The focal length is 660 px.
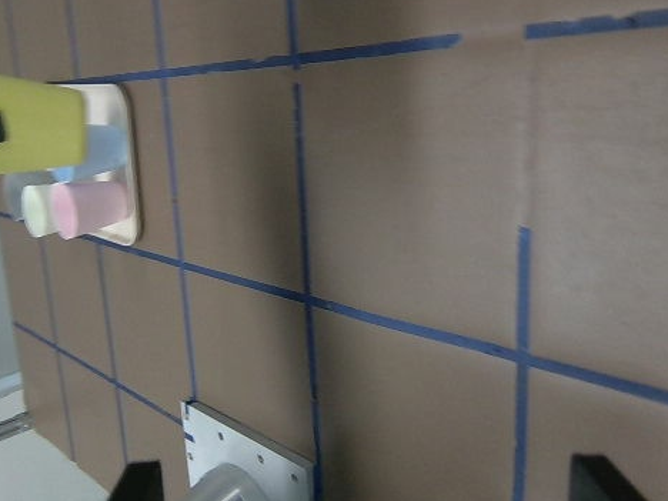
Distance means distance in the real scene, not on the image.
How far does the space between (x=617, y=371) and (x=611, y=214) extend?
0.109 metres

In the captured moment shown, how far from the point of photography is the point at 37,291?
125.5 cm

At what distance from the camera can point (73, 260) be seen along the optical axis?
109.9cm

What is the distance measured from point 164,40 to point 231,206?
213 mm

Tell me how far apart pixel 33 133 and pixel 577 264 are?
1.219ft

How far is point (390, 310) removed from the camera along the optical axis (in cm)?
60.0

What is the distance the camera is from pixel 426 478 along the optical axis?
0.618m

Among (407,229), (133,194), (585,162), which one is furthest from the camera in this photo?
(133,194)

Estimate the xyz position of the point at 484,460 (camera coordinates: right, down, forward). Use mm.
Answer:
(125, 175, 563)

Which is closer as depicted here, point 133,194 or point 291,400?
point 291,400

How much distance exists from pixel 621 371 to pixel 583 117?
6.83 inches

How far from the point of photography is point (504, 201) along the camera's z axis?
1.615 feet

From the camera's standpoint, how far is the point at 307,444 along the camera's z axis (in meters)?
0.738

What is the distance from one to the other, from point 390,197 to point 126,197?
466 mm

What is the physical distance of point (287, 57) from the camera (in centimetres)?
62.2

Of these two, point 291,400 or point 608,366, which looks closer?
point 608,366

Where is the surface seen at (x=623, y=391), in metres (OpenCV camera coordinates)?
(0.197, 0.096, 0.461)

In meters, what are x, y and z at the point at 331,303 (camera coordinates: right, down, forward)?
(-0.002, 0.052, 0.655)

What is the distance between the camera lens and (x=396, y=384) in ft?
2.024

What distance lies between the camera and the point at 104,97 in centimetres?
88.5

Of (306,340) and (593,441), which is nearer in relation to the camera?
(593,441)

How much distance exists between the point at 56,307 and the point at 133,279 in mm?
338

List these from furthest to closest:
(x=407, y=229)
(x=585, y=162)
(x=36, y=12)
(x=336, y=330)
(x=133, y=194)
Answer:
(x=36, y=12) → (x=133, y=194) → (x=336, y=330) → (x=407, y=229) → (x=585, y=162)
